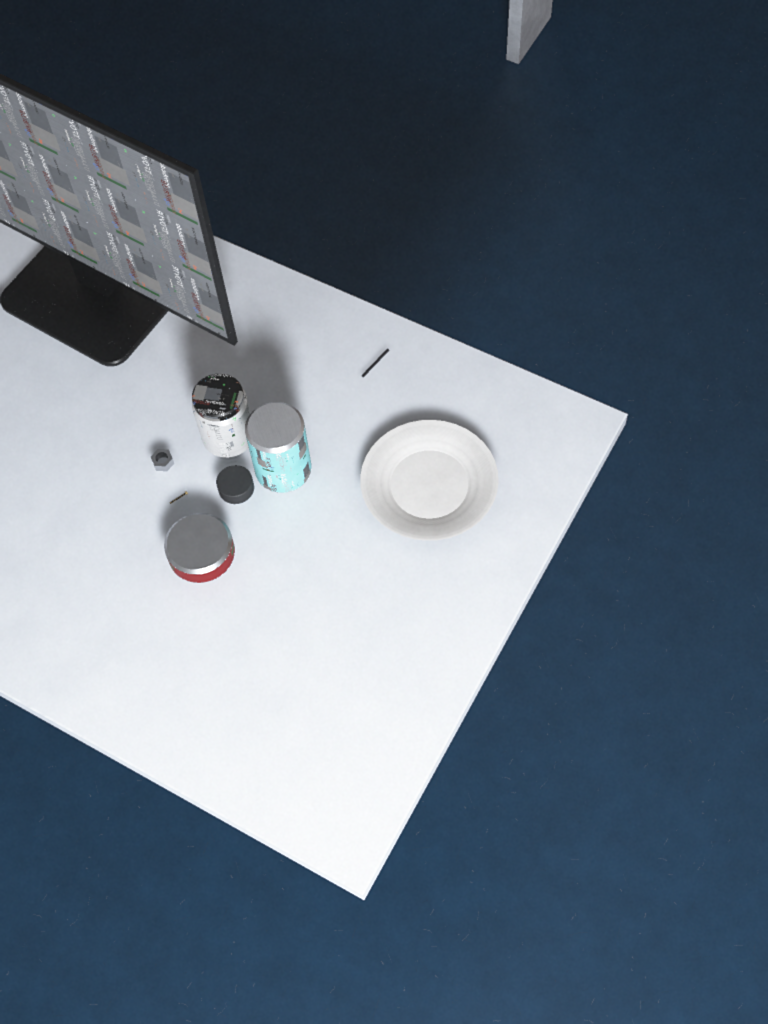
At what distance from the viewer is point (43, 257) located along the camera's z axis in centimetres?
192.0

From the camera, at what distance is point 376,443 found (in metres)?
1.75

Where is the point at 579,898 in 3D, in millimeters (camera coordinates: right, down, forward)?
(349, 690, 2400)

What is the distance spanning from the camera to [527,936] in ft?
7.79

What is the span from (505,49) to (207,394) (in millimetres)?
2037

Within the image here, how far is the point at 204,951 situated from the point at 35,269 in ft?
4.04

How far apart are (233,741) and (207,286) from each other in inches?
21.85

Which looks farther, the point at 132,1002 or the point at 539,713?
the point at 539,713

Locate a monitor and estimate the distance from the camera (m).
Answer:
(103, 231), 1.700 m

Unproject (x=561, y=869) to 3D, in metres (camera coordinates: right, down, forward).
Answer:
(0.320, 0.645, 2.425)

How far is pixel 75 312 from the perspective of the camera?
187.2 centimetres

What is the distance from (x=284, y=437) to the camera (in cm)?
164.8

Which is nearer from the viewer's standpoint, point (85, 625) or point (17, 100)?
point (17, 100)

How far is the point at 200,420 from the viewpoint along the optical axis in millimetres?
1694

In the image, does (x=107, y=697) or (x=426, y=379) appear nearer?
(x=107, y=697)

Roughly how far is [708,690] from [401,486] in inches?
43.23

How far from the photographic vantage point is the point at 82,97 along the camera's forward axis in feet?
11.00

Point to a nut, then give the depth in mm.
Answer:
[159, 455], 1763 mm

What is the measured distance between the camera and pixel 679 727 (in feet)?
8.33
